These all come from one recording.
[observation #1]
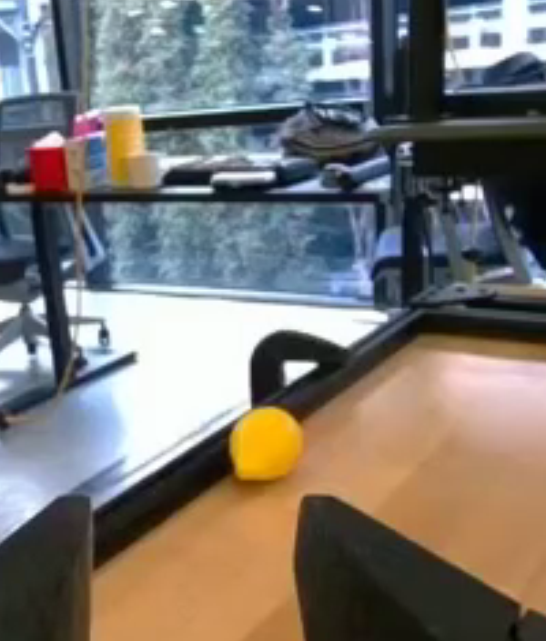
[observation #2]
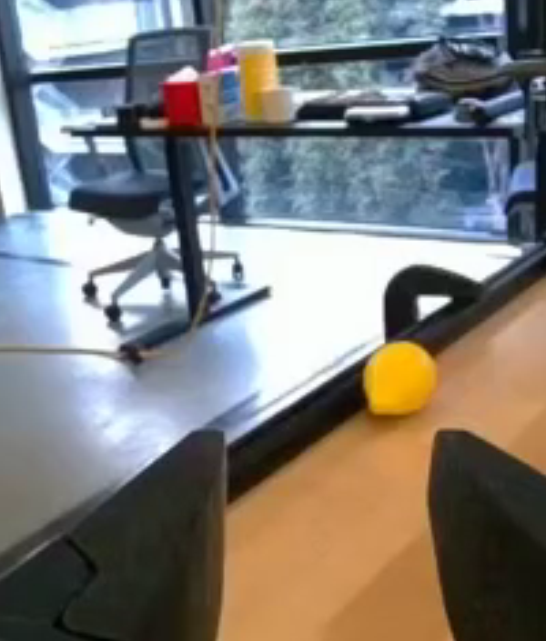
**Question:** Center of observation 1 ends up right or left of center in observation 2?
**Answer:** right

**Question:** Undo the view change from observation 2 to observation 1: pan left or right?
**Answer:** left

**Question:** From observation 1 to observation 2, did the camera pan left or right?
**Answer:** left

